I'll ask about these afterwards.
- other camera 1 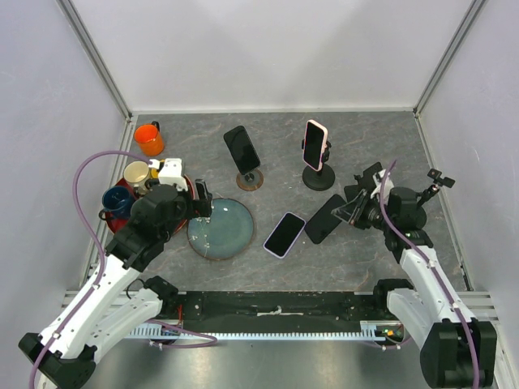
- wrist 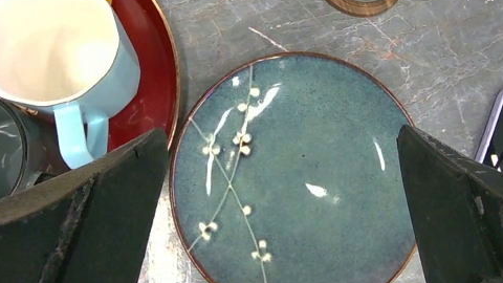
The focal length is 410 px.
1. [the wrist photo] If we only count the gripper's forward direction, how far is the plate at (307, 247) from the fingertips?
Approx. 3.1 cm.
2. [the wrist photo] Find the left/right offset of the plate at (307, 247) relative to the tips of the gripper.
Should be 1.9 cm right.
